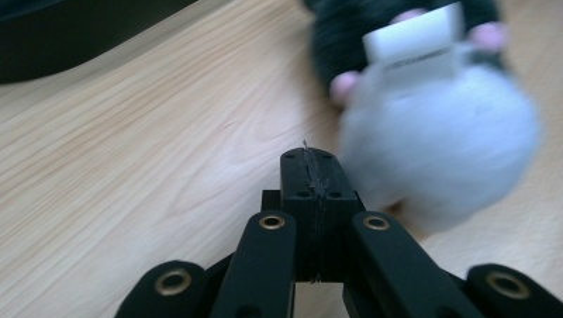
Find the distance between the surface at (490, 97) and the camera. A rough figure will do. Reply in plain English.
The distance between the lens and the surface at (490, 97) is 8 cm.
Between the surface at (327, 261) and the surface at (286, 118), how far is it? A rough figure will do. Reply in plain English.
The surface at (286, 118) and the surface at (327, 261) sit about 7 cm from each other.
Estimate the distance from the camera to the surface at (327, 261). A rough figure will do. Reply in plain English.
The surface at (327, 261) has a depth from the camera of 8 cm.
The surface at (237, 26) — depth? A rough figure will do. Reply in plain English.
The depth of the surface at (237, 26) is 16 cm.
